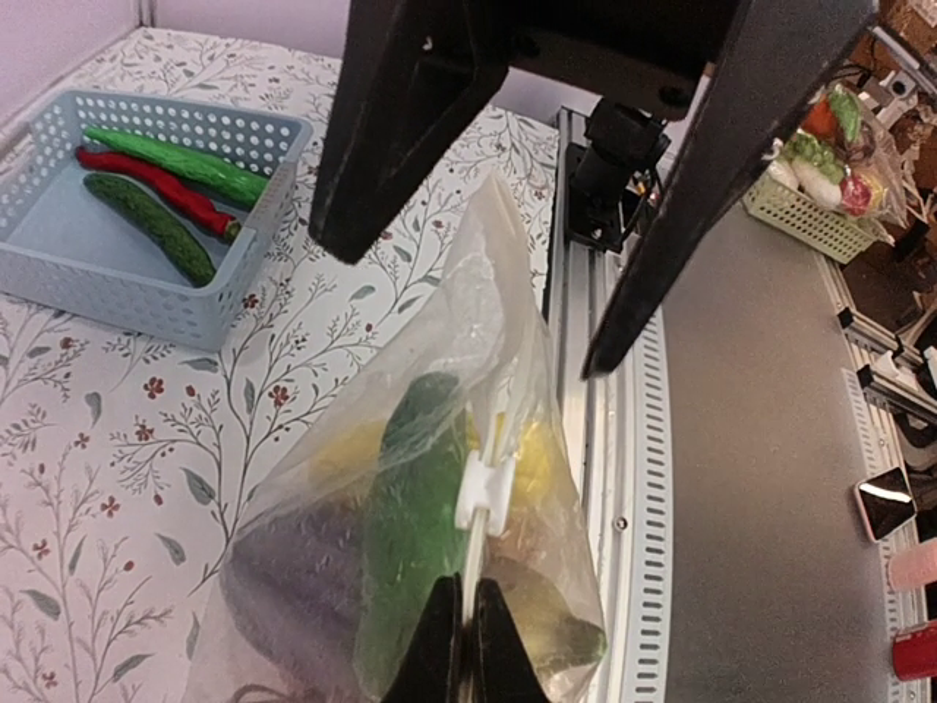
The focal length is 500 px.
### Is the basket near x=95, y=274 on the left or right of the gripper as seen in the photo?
Left.

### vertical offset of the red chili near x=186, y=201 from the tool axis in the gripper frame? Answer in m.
Up: 0.037 meters.

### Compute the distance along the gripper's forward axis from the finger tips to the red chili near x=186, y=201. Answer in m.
0.343 meters.

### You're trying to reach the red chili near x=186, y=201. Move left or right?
Left.

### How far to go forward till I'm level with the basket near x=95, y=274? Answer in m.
0.193 meters.

